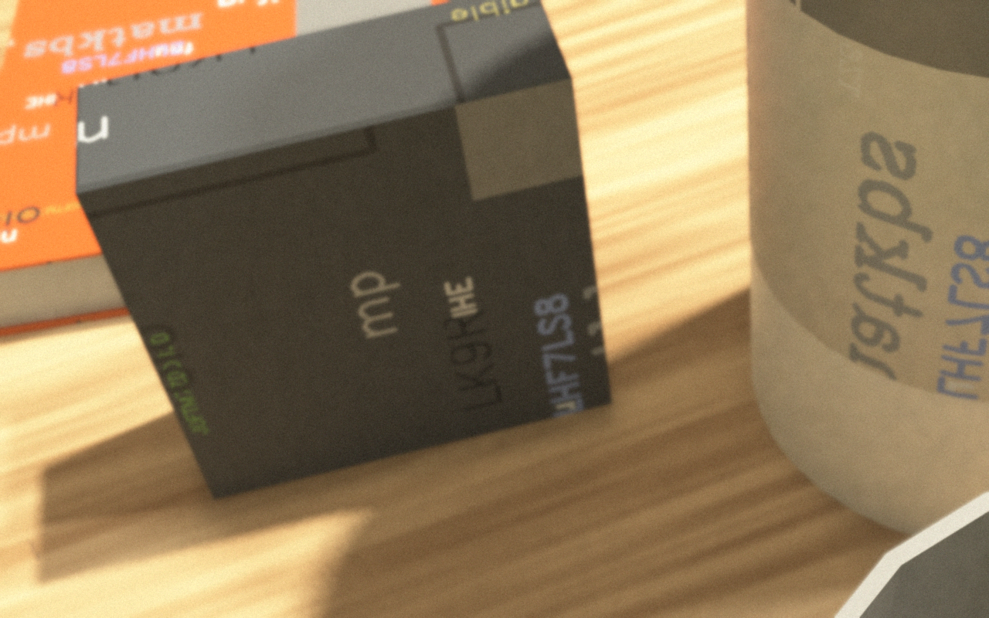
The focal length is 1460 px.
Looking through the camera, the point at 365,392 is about 27.8cm away.
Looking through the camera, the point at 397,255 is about 25.5cm away.
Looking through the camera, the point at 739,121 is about 35.1cm away.
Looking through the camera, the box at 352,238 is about 25.1cm away.
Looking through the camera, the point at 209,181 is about 23.7cm away.
